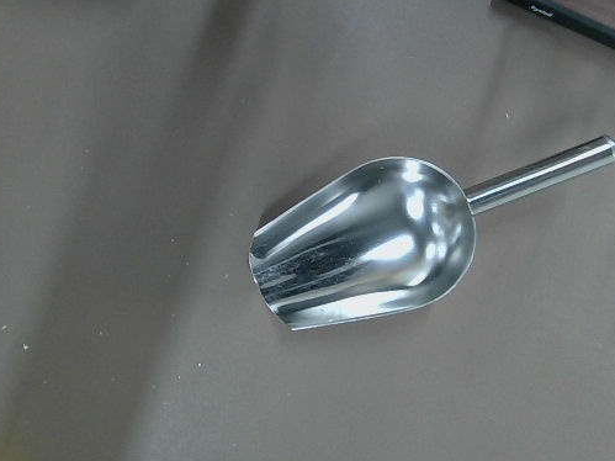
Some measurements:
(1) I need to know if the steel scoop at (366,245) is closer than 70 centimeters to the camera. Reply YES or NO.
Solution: YES
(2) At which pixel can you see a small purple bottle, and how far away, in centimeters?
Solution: small purple bottle not visible
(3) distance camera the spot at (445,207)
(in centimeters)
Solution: 36.3 centimeters
